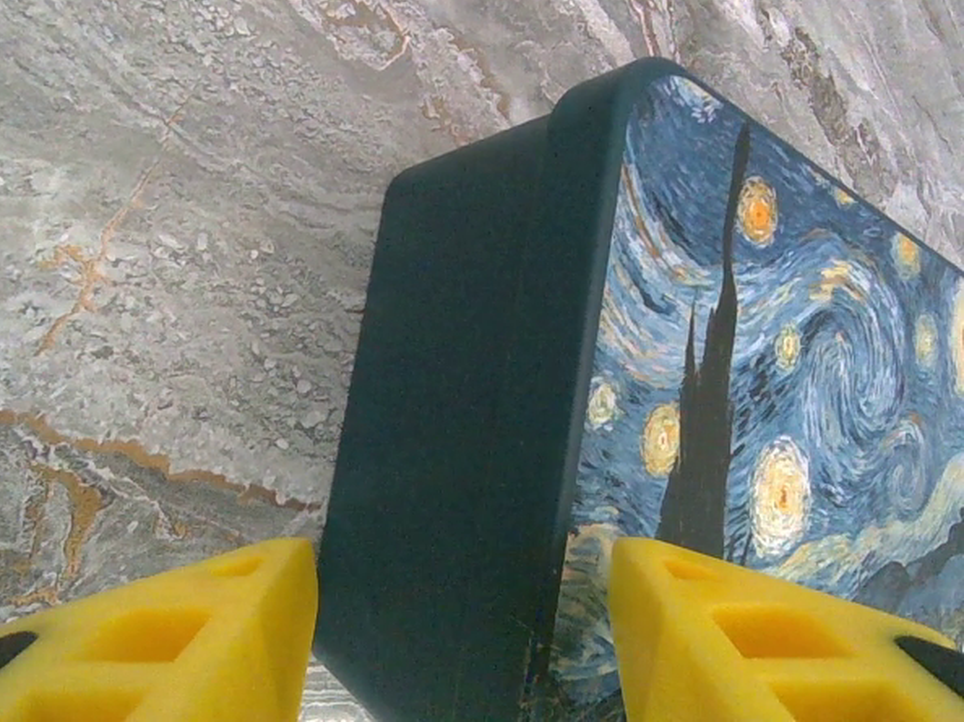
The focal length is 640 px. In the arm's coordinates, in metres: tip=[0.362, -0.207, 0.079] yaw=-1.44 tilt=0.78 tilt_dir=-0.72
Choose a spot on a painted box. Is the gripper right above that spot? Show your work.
Painted box: pixel (477, 479)
Going straight down, the gripper lands at: (461, 573)
Gap right in the picture ≈ 0.008 m
Gap up in the picture ≈ 0.012 m
Picture right, in the arm's axes = (cos(yaw), sin(yaw)) = (cos(-1.44), sin(-1.44)) = (0.130, -0.991)
Picture up, in the arm's axes = (-sin(yaw), cos(yaw)) = (0.991, 0.130)
Move = gap right * picture right + gap up * picture up = 0.008 * (0.130, -0.991) + 0.012 * (0.991, 0.130) = (0.013, -0.006) m
New position = tip + move = (0.362, -0.207) + (0.013, -0.006) = (0.375, -0.213) m
Distance to move = sqrt(0.013^2 + (-0.006)^2) = 0.014 m
Lined up (within 0.02 m)? 0.014 < 0.02, so yes
